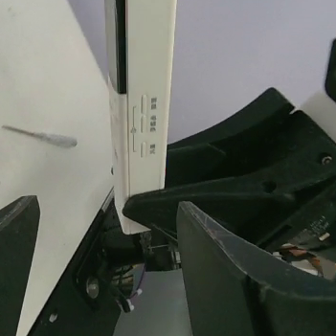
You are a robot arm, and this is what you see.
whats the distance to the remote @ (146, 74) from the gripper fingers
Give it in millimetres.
60
